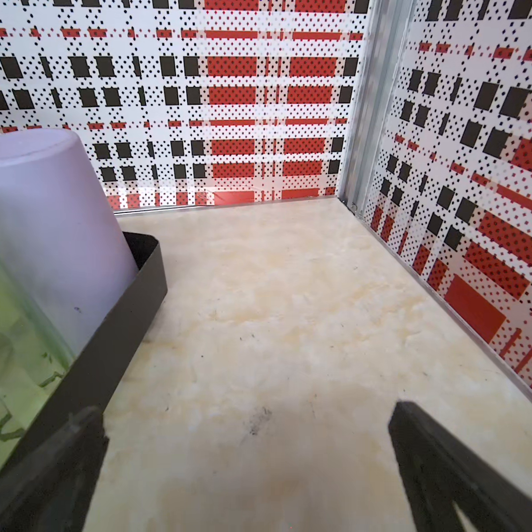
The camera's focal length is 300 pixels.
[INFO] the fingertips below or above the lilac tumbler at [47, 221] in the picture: below
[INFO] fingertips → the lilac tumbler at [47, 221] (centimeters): 15.1
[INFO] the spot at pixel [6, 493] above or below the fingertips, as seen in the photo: below
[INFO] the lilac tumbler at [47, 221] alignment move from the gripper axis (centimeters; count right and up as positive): -11.2, 3.2
